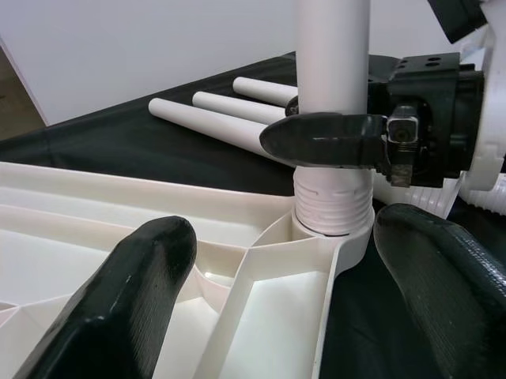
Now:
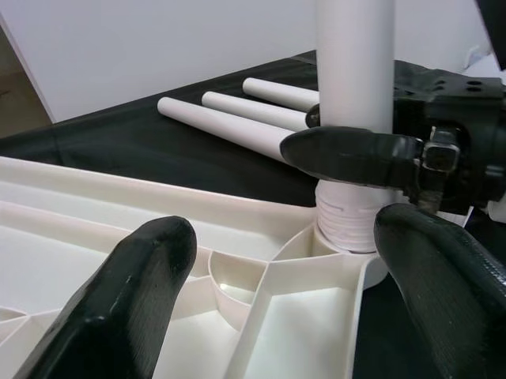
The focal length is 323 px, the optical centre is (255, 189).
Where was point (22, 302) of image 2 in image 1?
[17, 296]
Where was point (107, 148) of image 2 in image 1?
[99, 149]
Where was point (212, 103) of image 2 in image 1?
[202, 103]
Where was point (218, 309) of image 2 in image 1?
[203, 296]
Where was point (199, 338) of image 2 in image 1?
[185, 323]
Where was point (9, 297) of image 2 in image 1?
[4, 291]
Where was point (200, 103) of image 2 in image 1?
[190, 103]
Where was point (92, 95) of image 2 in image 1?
[85, 98]
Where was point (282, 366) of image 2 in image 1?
[262, 346]
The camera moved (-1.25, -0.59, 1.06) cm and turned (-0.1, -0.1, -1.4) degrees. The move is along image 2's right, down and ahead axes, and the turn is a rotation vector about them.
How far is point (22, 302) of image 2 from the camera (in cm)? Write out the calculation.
Same point in image 1: (17, 296)
Lens distortion: small
Without the rotation = (17, 296) rotated by (0.1, 0.1, 1.4) degrees = (15, 289)
Shift in y = 289 - 302 = -13 px
Pixels from centre = 289 - 189 = 100 px
Depth = (focal length * move down - pixels from centre * move ahead) / shift = (323 * (-0.59) - 100 * 1.06) / (-13) = (-190.57 - 106) / (-13) = -296.57 / (-13) = 22.8 cm
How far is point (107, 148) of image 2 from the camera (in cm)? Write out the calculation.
Same point in image 1: (99, 149)
Lens distortion: small
Without the rotation = (99, 149) rotated by (0.1, 0.1, 1.4) degrees = (101, 145)
Shift in x = 101 - 107 = -6 px, too small to triangulate
Estimated depth ≈ 40.3 cm
